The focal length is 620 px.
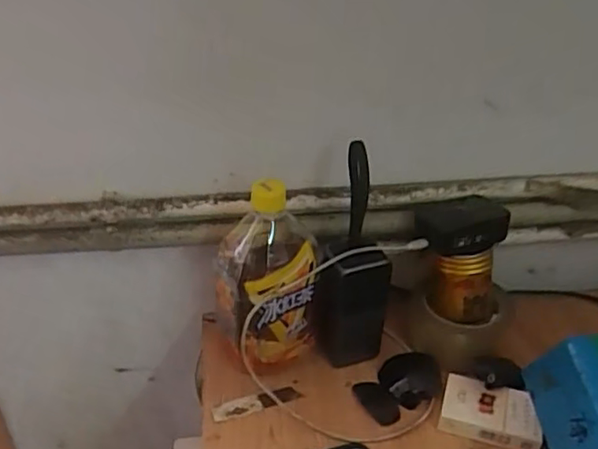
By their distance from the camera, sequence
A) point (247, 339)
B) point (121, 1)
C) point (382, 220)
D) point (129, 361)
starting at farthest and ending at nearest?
1. point (129, 361)
2. point (382, 220)
3. point (247, 339)
4. point (121, 1)

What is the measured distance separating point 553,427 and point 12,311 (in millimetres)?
560

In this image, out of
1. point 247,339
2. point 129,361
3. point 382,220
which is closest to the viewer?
point 247,339

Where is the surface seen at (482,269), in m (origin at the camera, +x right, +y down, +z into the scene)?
(0.178, 0.045, 0.613)

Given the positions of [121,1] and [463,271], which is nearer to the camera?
[121,1]

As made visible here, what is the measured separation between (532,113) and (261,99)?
28.1cm

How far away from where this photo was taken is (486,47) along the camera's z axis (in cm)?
53.3

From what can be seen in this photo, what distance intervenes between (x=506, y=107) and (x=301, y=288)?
0.28m

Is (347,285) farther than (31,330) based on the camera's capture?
No

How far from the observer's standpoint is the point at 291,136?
0.70 m

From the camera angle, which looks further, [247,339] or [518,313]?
[518,313]

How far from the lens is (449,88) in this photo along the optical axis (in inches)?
23.68

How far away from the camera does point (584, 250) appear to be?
29.10 inches

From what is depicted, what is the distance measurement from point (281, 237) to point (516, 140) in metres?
0.29

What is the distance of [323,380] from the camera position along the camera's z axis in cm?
63.3

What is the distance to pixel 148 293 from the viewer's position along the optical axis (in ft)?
2.24

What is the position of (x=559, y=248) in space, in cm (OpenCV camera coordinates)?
(30.0, 3.0, 73.3)

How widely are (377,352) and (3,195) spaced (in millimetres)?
407

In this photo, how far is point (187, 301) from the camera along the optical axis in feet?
2.32

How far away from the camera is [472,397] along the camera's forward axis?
591mm

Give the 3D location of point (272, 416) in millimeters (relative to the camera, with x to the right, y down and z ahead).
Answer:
(-27, 185, 586)

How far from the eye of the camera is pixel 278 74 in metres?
0.57

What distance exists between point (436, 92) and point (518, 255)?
243 millimetres
